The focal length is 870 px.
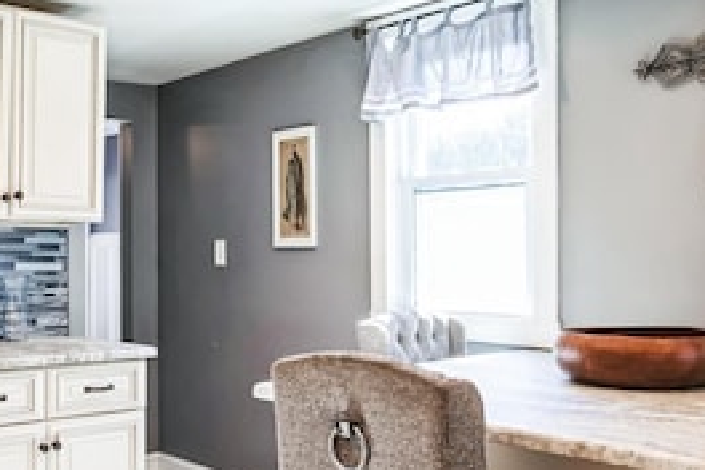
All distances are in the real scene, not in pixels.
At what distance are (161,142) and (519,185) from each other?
2281 millimetres

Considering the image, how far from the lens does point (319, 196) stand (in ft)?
12.5

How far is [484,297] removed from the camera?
129 inches

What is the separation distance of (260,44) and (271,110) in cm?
30

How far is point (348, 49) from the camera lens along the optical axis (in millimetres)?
3692

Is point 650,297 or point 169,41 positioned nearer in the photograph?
point 650,297

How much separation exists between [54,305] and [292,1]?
1.57m

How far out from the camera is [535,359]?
2.62 meters

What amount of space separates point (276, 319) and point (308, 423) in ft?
8.15

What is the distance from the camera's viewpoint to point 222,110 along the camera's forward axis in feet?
14.1

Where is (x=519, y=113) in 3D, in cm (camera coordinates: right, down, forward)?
(58, -43, 315)

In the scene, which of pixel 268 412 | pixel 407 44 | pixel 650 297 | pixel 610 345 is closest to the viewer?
pixel 610 345

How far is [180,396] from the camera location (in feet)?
15.0

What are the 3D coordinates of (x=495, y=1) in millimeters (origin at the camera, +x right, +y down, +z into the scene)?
(484, -803, 3092)

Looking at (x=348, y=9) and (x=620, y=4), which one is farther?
(x=348, y=9)

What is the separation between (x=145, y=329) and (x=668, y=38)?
9.93ft

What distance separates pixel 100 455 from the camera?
292 centimetres

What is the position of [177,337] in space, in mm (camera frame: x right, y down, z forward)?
(-939, 550, 4585)

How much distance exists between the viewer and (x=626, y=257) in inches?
110

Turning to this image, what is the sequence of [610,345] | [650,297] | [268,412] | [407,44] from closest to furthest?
1. [610,345]
2. [650,297]
3. [407,44]
4. [268,412]

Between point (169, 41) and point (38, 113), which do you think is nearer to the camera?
point (38, 113)

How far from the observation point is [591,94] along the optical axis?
114 inches

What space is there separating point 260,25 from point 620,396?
2334 mm
